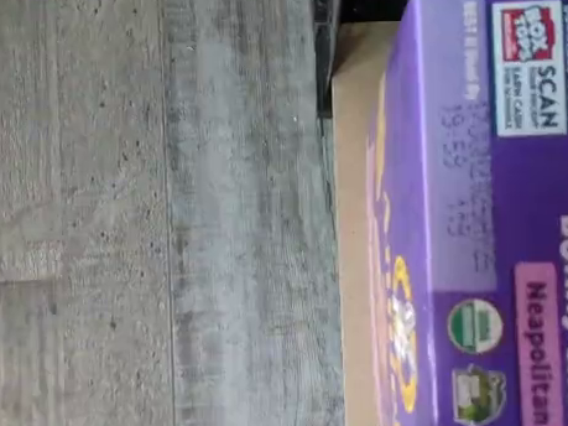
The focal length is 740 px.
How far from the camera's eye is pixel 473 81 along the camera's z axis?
0.441 ft

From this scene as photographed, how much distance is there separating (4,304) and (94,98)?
0.393ft

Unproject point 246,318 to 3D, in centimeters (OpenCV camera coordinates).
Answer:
(-2.0, 5.7, 40.7)

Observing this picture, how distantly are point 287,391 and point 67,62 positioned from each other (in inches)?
8.49

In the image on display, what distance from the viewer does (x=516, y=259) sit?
13.3 cm

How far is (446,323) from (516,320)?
12 mm

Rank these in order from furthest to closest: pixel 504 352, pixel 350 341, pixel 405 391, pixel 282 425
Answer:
pixel 282 425 → pixel 350 341 → pixel 405 391 → pixel 504 352

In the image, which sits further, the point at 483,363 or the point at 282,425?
the point at 282,425

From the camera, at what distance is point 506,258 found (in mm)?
133

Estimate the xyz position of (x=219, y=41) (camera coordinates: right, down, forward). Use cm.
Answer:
(-3.6, -9.5, 41.4)

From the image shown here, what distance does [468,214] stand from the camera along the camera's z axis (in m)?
0.134

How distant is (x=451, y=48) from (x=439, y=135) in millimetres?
16

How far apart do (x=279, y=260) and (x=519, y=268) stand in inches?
11.02

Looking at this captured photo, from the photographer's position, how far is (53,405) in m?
0.405

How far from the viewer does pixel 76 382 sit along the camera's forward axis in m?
0.406

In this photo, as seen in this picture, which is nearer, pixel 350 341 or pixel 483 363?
pixel 483 363

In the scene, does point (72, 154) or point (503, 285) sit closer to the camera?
point (503, 285)

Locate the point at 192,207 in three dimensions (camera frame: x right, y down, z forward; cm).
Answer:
(-5.0, -0.3, 41.0)

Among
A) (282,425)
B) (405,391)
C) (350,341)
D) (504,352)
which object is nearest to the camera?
(504,352)

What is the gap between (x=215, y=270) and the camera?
40.8cm

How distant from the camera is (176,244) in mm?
409

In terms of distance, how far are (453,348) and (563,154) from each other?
0.040 meters

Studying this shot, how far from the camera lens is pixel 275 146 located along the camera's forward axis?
0.411 meters
